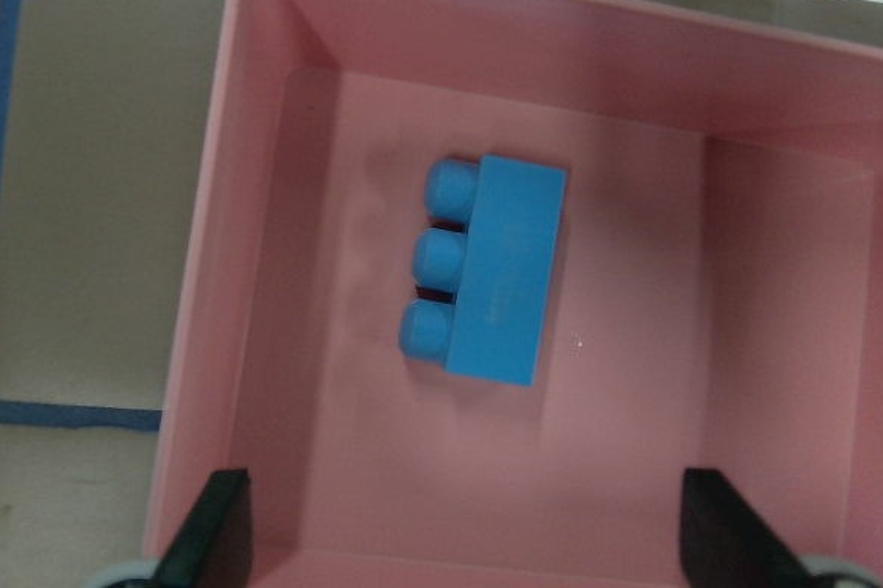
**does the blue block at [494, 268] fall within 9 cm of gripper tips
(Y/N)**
N

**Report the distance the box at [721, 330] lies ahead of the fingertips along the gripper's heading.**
22.1 cm

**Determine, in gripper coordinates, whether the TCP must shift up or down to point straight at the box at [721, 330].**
down

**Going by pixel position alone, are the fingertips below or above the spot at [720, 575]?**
above

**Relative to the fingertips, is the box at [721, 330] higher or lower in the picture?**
higher

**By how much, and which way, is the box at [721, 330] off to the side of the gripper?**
right by 15.1 cm

